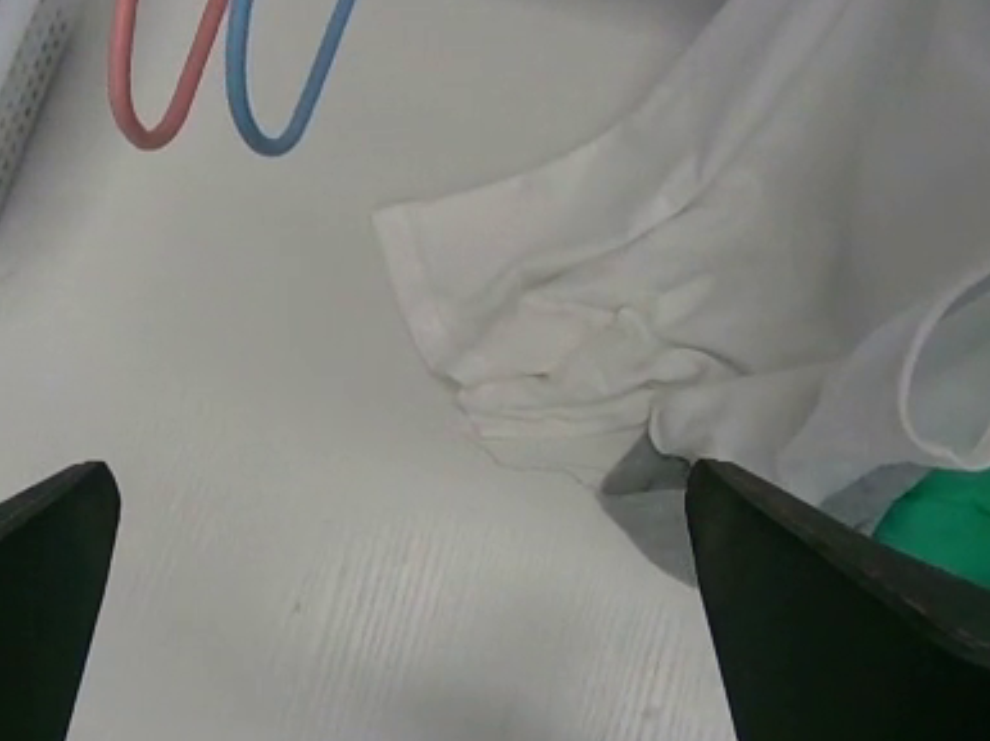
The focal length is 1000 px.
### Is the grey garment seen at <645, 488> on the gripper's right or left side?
right

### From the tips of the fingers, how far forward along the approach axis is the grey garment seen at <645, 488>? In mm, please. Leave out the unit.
163

